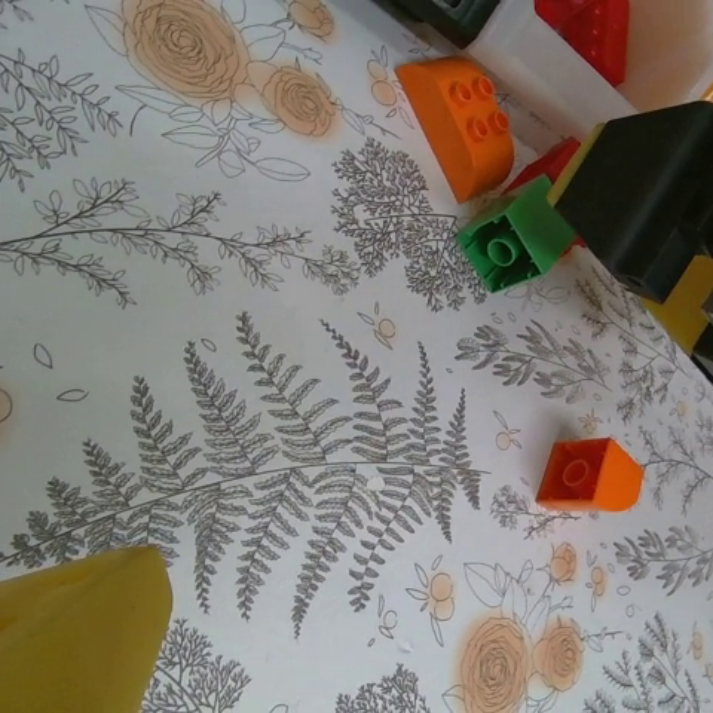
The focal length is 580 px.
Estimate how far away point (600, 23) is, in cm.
31.5
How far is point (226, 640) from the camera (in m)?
0.166
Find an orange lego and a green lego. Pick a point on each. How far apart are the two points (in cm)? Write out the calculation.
Orange lego: at (449, 92), depth ≈ 24.2 cm
Green lego: at (516, 241), depth ≈ 24.3 cm
Difference across the image ≈ 6.8 cm
Depth difference = 24.3 - 24.2 = 0.1 cm
Total distance = sqrt(difference across the image^2 + depth difference^2) = sqrt(6.8^2 + 0.1^2) = 6.8 cm
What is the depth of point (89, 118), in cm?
16.6
